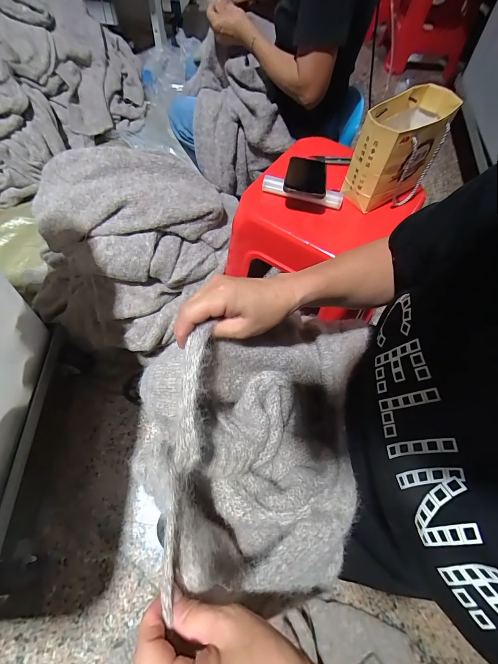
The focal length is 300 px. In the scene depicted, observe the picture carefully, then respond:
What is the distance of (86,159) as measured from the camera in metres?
0.69

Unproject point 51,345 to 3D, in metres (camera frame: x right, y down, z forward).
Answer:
(-0.514, 0.036, 0.791)

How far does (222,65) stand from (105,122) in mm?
807

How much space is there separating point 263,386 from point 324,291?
0.13 meters

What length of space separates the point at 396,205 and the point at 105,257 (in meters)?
0.63

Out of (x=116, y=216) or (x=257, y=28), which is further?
(x=257, y=28)

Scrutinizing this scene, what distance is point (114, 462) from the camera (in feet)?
2.72

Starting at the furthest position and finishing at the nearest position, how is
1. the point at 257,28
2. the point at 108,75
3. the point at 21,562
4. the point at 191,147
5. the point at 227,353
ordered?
1. the point at 108,75
2. the point at 191,147
3. the point at 257,28
4. the point at 21,562
5. the point at 227,353

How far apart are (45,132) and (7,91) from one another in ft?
0.47

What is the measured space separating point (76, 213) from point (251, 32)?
629 mm

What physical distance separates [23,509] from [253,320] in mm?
805

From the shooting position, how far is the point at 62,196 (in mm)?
704

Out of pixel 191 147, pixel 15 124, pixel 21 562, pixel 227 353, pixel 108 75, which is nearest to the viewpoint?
pixel 227 353

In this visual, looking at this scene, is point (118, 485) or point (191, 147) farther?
point (191, 147)

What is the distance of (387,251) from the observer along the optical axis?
0.36 metres

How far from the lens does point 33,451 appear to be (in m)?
0.78

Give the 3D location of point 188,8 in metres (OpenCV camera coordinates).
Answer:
(-0.380, -2.029, 1.907)

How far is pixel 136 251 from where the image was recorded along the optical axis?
69.8 cm

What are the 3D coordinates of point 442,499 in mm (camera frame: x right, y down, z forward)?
(123, 107, 193)

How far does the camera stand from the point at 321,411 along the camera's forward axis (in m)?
0.38

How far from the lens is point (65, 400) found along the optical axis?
2.800ft

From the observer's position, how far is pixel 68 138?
132.0 cm
